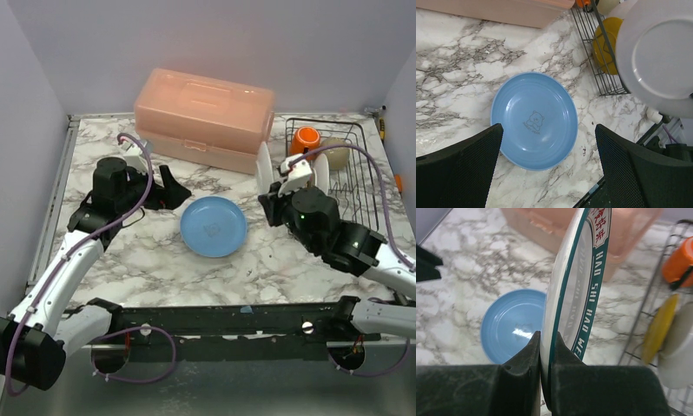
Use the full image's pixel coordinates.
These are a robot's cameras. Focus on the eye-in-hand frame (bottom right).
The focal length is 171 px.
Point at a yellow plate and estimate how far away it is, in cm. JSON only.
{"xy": [659, 327], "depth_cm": 28.0}
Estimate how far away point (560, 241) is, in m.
0.422
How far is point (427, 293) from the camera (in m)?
0.501
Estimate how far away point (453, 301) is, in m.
0.483
